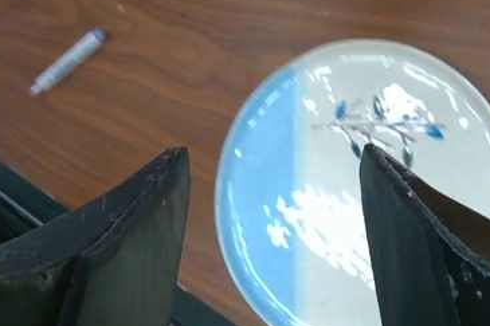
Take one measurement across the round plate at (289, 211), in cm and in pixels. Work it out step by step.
Actual span ≈ 20.7 cm
Opposite edges: (249, 302), (466, 79)
Apparent span = √((466 − 249)² + (302 − 79)²) = 311 px
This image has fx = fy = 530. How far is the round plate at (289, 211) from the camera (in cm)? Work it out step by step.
Depth = focal length × actual span / apparent span = 530 × 20.7 / 311 = 35.3 cm
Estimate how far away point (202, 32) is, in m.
0.453
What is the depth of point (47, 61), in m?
0.552
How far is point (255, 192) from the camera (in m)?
0.384
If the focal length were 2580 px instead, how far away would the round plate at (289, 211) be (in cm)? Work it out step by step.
Depth = focal length × actual span / apparent span = 2580 × 20.7 / 311 = 171.7 cm
